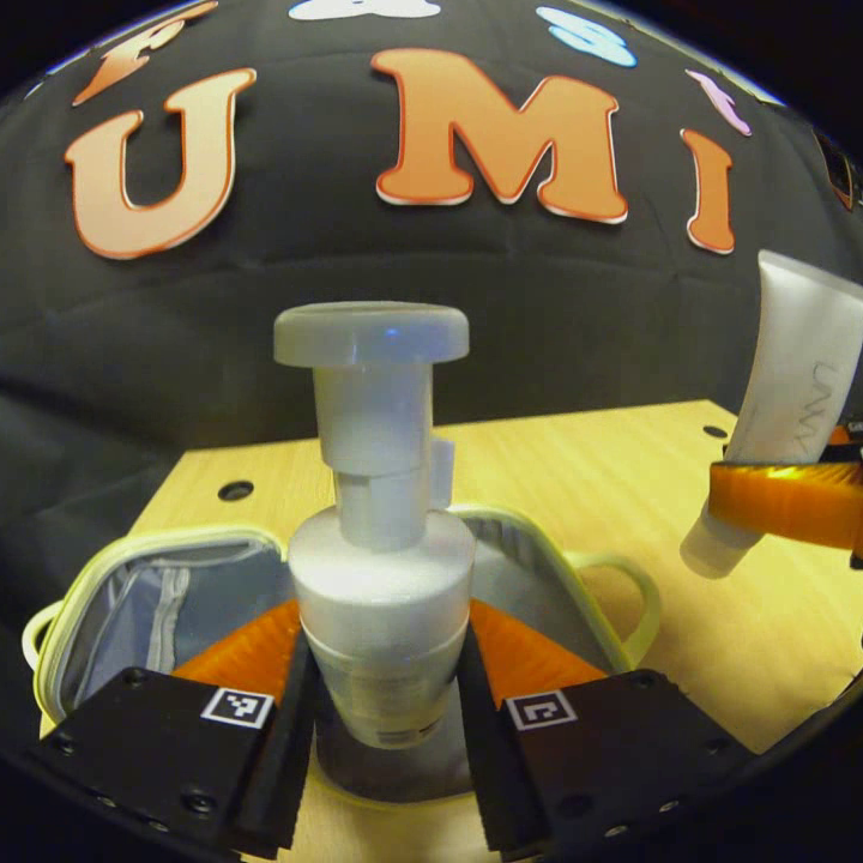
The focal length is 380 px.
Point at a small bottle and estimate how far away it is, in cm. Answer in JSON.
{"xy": [382, 549], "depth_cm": 8.7}
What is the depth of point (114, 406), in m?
0.530
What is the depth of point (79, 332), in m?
0.437
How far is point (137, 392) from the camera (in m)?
0.524
